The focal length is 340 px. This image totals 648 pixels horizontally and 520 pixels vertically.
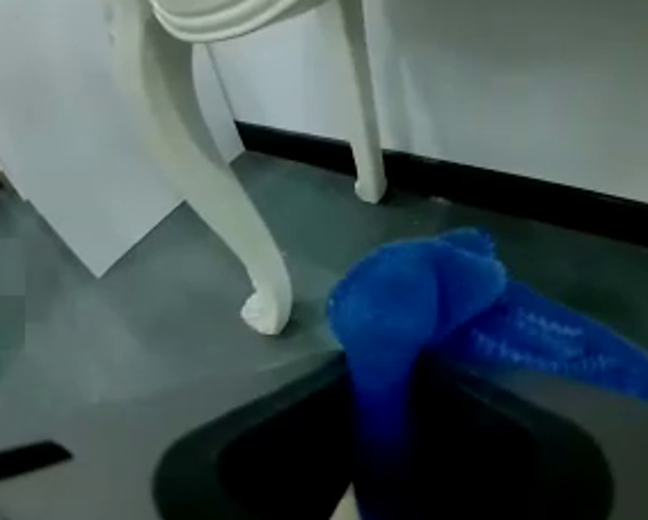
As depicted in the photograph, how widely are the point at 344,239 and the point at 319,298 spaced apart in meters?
0.150

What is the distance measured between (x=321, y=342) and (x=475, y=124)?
0.497m

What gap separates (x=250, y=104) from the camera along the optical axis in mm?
934

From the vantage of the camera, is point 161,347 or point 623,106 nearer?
point 623,106

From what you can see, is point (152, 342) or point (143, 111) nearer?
point (143, 111)

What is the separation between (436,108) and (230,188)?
1.417ft

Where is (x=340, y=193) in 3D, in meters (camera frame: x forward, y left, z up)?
(0.857, -0.038, 0.164)

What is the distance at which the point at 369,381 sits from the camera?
103 millimetres

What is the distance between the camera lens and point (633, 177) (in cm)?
45.1

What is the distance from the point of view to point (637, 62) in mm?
319

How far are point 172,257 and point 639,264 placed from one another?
3.422 ft

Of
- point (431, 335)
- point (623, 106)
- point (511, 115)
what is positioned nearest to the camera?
point (431, 335)

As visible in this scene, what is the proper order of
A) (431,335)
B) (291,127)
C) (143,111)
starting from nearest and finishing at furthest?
(431,335)
(143,111)
(291,127)

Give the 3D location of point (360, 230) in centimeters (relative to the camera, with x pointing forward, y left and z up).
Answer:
(76.9, -8.1, 6.5)

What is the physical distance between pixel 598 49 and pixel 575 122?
0.445 feet

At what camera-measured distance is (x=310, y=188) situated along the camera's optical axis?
897mm

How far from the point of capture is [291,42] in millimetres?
680

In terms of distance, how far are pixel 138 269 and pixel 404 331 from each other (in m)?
0.918

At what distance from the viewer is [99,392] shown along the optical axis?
0.691 m

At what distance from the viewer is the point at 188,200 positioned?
41.6 centimetres

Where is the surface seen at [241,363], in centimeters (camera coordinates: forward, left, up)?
(65.5, 15.3, -19.1)

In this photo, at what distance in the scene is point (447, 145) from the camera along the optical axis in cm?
65.2

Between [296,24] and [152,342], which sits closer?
[296,24]
